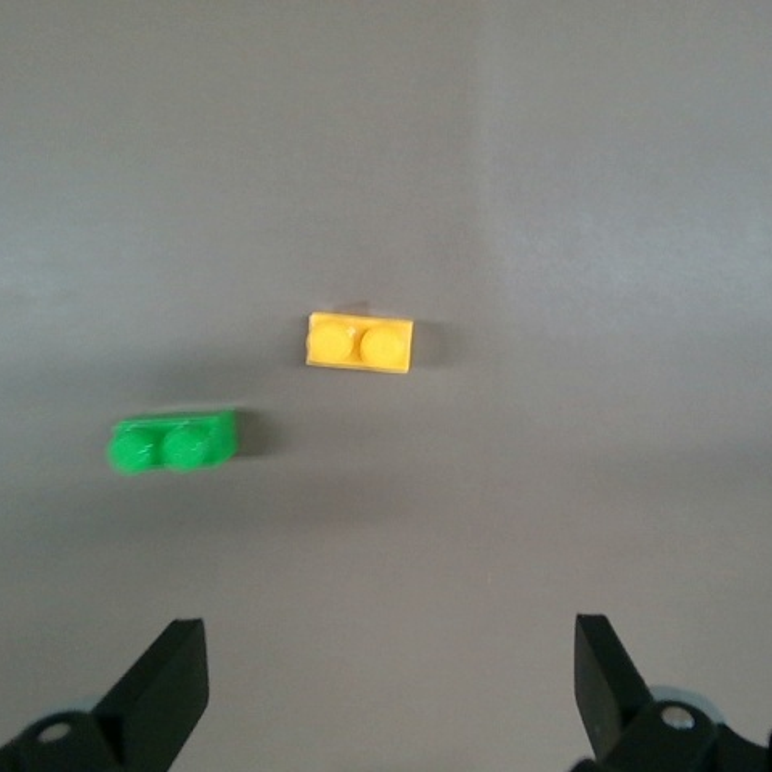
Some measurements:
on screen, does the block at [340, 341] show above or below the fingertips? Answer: above
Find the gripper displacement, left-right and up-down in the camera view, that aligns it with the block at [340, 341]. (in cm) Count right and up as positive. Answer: [-4.5, 7.4]
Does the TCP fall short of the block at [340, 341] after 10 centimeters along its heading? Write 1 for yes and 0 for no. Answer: 1
